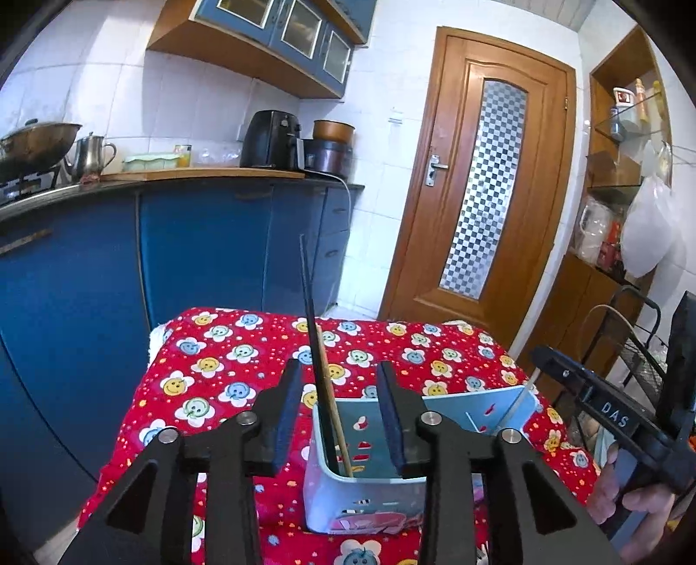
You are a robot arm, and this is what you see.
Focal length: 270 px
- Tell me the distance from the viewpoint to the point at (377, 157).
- Maybe 136.6 cm.
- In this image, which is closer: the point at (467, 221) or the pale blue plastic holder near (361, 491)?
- The pale blue plastic holder near (361, 491) is nearer the lens.
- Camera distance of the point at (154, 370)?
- The camera is 26.0 cm from the point at (154, 370).
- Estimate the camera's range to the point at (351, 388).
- The point at (351, 388) sits about 31.4 cm away.
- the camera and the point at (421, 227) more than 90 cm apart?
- yes
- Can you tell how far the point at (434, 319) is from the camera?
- About 154.1 cm from the camera.
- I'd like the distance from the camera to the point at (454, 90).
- Depth: 104.5 cm.
